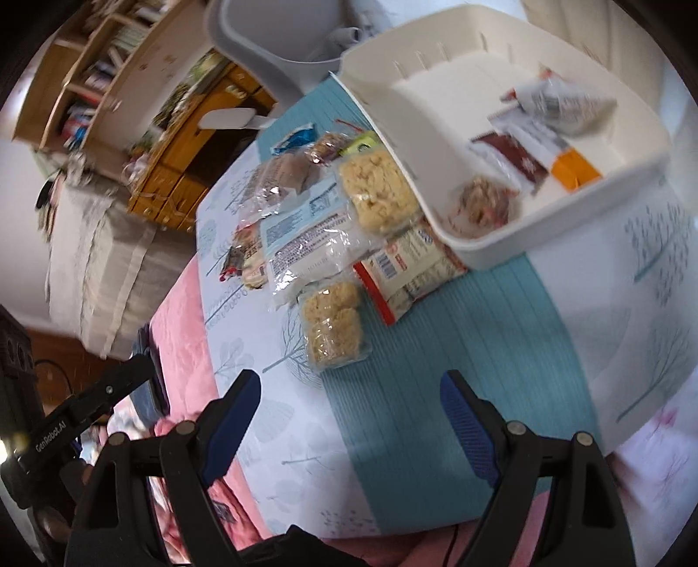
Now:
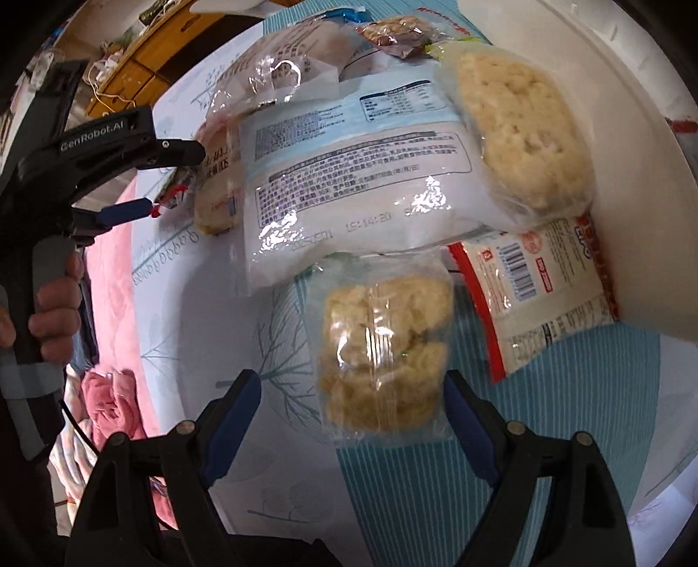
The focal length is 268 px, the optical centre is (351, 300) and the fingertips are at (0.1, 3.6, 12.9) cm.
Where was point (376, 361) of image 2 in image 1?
[324, 322]
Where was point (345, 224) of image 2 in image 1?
[307, 268]
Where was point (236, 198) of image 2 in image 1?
[263, 267]
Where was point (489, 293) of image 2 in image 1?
[376, 281]
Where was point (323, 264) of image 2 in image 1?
[306, 289]
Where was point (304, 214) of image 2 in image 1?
[290, 268]
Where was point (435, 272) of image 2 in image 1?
[345, 278]
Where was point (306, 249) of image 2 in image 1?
[293, 284]
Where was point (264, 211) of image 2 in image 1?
[275, 270]
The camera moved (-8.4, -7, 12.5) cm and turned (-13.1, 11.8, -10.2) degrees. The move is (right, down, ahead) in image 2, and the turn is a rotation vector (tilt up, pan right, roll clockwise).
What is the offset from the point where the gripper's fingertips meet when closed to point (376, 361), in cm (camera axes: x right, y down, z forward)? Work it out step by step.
In image 1: (324, 322)
Lens distortion: small
Without the rotation = (324, 322) rotated by (13.1, -11.8, 10.2) degrees = (268, 250)
Shift in y = 250 − 361 = -111 px
Pixels from centre = 250 − 300 = -50 px
Depth = (focal length × move down − pixels from centre × move ahead) / shift = (268 × (-7) − (-50) × 12.5) / (-111) = (-1876 − (-625)) / (-111) = -1251 / (-111) = 11.3 cm
Right of the camera = (x − centre x) × depth / focal length = (376 − 351) × 11.3 / 268 = 1.1 cm
Down from the camera = (y − centre y) × depth / focal length = (361 − 300) × 11.3 / 268 = 2.6 cm
Offset = (right, down, depth) − fingertips = (1.1, 2.6, 11.3) − (0.1, 3.6, 12.9) = (1.0, -1.0, -1.6) cm
Would closing now pinch that exact spot? maybe
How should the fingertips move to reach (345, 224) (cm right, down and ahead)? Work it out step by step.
In image 1: (307, 268)
Lens distortion: small
Without the rotation = (307, 268) rotated by (13.1, -11.8, 10.2) degrees = (256, 185)
Shift in x = 256 − 345 = -89 px
Pixels from centre = 256 − 351 = -95 px
Depth = (focal length × move right − pixels from centre × move ahead) / shift = (268 × (-8.4) − (-95) × 12.5) / (-89) = (-2251.2 − (-1187.5)) / (-89) = -1063.7 / (-89) = 12.0 cm
Right of the camera = (x − centre x) × depth / focal length = (345 − 351) × 12.0 / 268 = -0.3 cm
Down from the camera = (y − centre y) × depth / focal length = (224 − 300) × 12.0 / 268 = -3.4 cm
Offset = (right, down, depth) − fingertips = (-0.3, -3.4, 12.0) − (0.1, 3.6, 12.9) = (-0.4, -7.0, -0.9) cm
Would closing now pinch that exact spot? no
